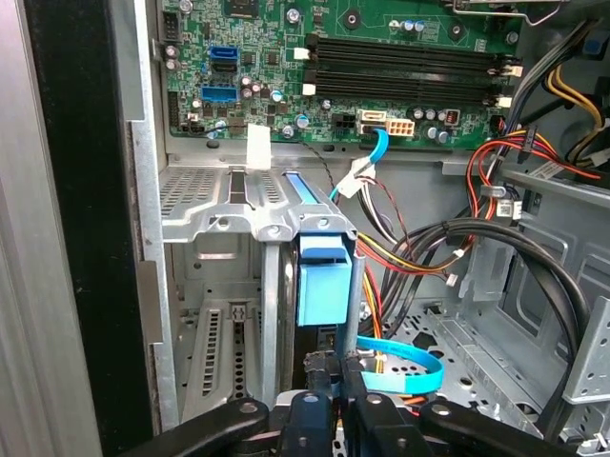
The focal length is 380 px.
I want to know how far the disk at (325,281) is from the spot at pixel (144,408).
About 8.2 centimeters
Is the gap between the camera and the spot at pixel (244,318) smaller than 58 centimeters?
Yes
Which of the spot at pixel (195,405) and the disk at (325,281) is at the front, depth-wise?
The disk at (325,281)
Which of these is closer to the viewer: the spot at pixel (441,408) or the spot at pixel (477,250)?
The spot at pixel (441,408)
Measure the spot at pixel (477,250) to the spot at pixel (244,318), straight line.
About 18.1 centimeters
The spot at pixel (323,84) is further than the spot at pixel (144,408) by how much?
About 11.5 centimeters
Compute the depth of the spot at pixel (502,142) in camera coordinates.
About 26.5 centimeters
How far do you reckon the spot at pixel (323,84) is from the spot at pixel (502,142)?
About 13.3 centimeters
